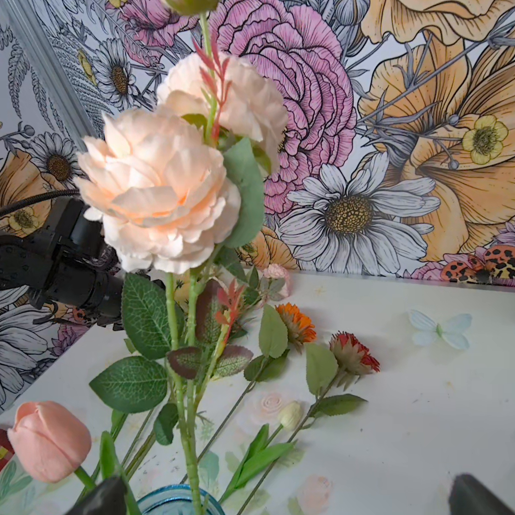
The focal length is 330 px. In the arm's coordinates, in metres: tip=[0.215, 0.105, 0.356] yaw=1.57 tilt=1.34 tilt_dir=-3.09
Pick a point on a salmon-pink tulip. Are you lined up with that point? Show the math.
Salmon-pink tulip: pixel (49, 437)
Going straight down, the gripper lands: below the image
Error right in the image ≈ -0.144 m
Error up in the image ≈ 0.053 m
Image right, in the arm's axes = (cos(yaw), sin(yaw)) = (cos(1.57), sin(1.57)) = (0.001, 1.000)
Image up, in the arm's axes = (-sin(yaw), cos(yaw)) = (-1.000, 0.001)
Move = error right * image right + error up * image up = -0.144 * (0.001, 1.000) + 0.053 * (-1.000, 0.001) = (-0.053, -0.144) m
Goal = tip + move = (0.215, 0.105) + (-0.053, -0.144) = (0.162, -0.039) m
Length of the move = sqrt((-0.053)^2 + (-0.144)^2) = 0.153 m
Lined up (within 0.02 m)? 0.153 >= 0.02, so no
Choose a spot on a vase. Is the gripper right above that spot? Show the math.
Vase: pixel (165, 505)
Going straight down, the gripper lands: below the image
Error right in the image ≈ -0.124 m
Error up in the image ≈ 0.055 m
Image right, in the arm's axes = (cos(yaw), sin(yaw)) = (cos(1.57), sin(1.57)) = (0.001, 1.000)
Image up, in the arm's axes = (-sin(yaw), cos(yaw)) = (-1.000, 0.001)
Move = error right * image right + error up * image up = -0.124 * (0.001, 1.000) + 0.055 * (-1.000, 0.001) = (-0.055, -0.124) m
Goal = tip + move = (0.215, 0.105) + (-0.055, -0.124) = (0.160, -0.019) m
Length of the move = sqrt((-0.055)^2 + (-0.124)^2) = 0.136 m
Lined up (within 0.02 m)? 0.136 >= 0.02, so no
